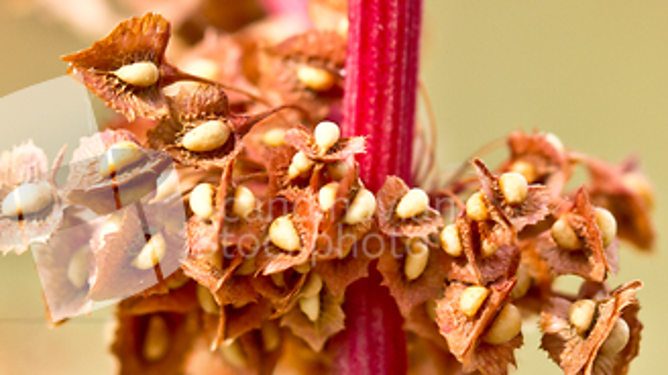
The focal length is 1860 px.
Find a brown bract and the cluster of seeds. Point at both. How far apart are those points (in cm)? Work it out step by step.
Brown bract: pixel (202, 127), depth ≈ 8.1 cm
Cluster of seeds: pixel (308, 223), depth ≈ 8.0 cm
Gap in the image plane ≈ 0.6 cm
Depth gap = 8.1 - 8.0 = 0.1 cm
Straight-line distance = √(gap in the image plane² + depth gap²) = √(0.6² + 0.1²) = 0.6 cm
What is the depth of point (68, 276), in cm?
8.3
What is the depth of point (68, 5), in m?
0.11
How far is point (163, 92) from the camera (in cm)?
8.1
